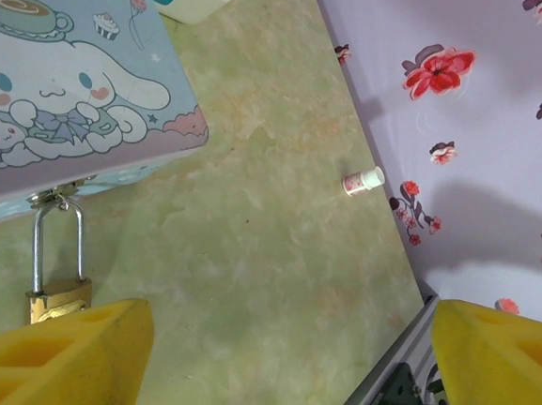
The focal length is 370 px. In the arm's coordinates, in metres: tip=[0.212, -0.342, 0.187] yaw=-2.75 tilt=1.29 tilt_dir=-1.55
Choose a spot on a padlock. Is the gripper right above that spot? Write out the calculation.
Padlock: pixel (57, 297)
Where the gripper would land: (31, 354)
Error right in the picture ≈ -0.005 m, after correcting for the viewing angle (in raw pixels, the point is right of the landing spot)
Error up in the picture ≈ 0.024 m
Picture right, in the arm's axes = (cos(yaw), sin(yaw)) = (cos(-2.75), sin(-2.75)) = (-0.924, -0.382)
Picture up, in the arm's axes = (-sin(yaw), cos(yaw)) = (0.382, -0.924)
Move = error right × picture right + error up × picture up = -0.005 × (-0.924, -0.382) + 0.024 × (0.382, -0.924) = (0.014, -0.020) m
Goal = tip + move = (0.212, -0.342) + (0.014, -0.020) = (0.226, -0.362) m
Length of the move = √(0.014² + (-0.020)²) = 0.024 m
Lined up (within 0.02 m)? 0.024 ≥ 0.02, so no
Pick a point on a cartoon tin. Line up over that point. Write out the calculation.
Cartoon tin: pixel (71, 77)
Where the gripper would land: (31, 354)
Error right in the picture ≈ -0.051 m, after correcting for the viewing angle (in raw pixels, the point is right of the landing spot)
Error up in the picture ≈ 0.107 m
Picture right, in the arm's axes = (cos(yaw), sin(yaw)) = (cos(-2.75), sin(-2.75)) = (-0.924, -0.382)
Picture up, in the arm's axes = (-sin(yaw), cos(yaw)) = (0.382, -0.924)
Move = error right × picture right + error up × picture up = -0.051 × (-0.924, -0.382) + 0.107 × (0.382, -0.924) = (0.088, -0.079) m
Goal = tip + move = (0.212, -0.342) + (0.088, -0.079) = (0.300, -0.421) m
Length of the move = √(0.088² + (-0.079)²) = 0.118 m
Lined up before moving (within 0.02 m)? 0.118 ≥ 0.02, so no
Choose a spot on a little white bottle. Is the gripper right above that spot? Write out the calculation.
Little white bottle: pixel (363, 181)
Where the gripper would land: (31, 354)
Error right in the picture ≈ 0.303 m
Error up in the picture ≈ 0.248 m
Picture right, in the arm's axes = (cos(yaw), sin(yaw)) = (cos(-2.75), sin(-2.75)) = (-0.924, -0.382)
Picture up, in the arm's axes = (-sin(yaw), cos(yaw)) = (0.382, -0.924)
Move = error right × picture right + error up × picture up = 0.303 × (-0.924, -0.382) + 0.248 × (0.382, -0.924) = (-0.185, -0.345) m
Goal = tip + move = (0.212, -0.342) + (-0.185, -0.345) = (0.027, -0.687) m
Length of the move = √((-0.185)² + (-0.345)²) = 0.391 m
Lined up (within 0.02 m)? 0.391 ≥ 0.02, so no
